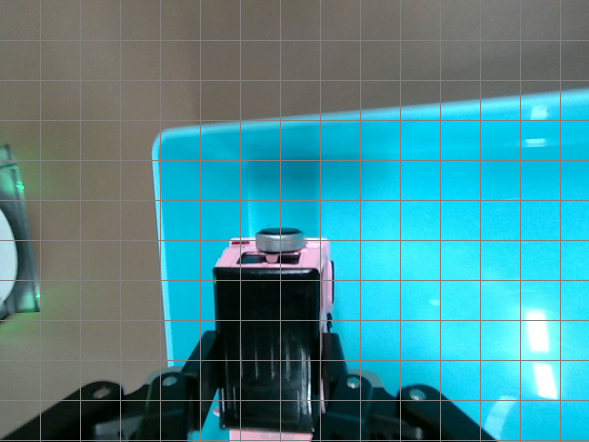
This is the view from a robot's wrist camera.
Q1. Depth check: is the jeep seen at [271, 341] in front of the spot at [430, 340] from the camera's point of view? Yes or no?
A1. yes

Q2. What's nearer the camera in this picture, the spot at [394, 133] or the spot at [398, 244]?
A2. the spot at [394, 133]

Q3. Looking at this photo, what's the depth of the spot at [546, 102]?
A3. approx. 0.154 m

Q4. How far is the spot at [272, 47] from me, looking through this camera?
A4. approx. 0.290 m

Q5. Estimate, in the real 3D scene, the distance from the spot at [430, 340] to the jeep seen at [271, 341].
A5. approx. 0.180 m

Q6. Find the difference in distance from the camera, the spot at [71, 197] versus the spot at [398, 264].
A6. approx. 0.114 m

